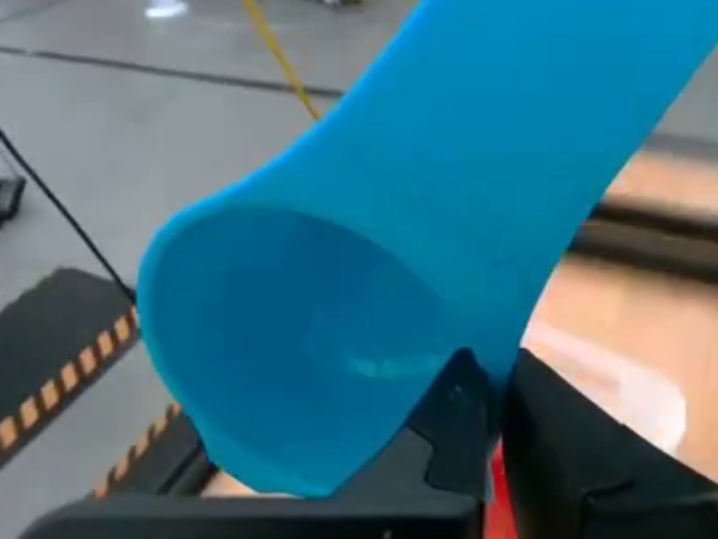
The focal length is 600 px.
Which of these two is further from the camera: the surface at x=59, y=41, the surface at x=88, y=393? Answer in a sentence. Between the surface at x=59, y=41 and the surface at x=88, y=393, the more distant from the lens is the surface at x=59, y=41.
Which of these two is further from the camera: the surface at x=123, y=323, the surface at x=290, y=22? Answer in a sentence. Between the surface at x=123, y=323 and the surface at x=290, y=22, the more distant from the lens is the surface at x=290, y=22.
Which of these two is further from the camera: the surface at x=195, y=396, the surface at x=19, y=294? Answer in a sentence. Between the surface at x=195, y=396 and the surface at x=19, y=294, the more distant from the lens is the surface at x=19, y=294.
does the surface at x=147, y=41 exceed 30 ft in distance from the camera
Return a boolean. False
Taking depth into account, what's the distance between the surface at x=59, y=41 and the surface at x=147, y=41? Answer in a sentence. The estimated distance from the surface at x=147, y=41 to the surface at x=59, y=41 is 2.1 ft.
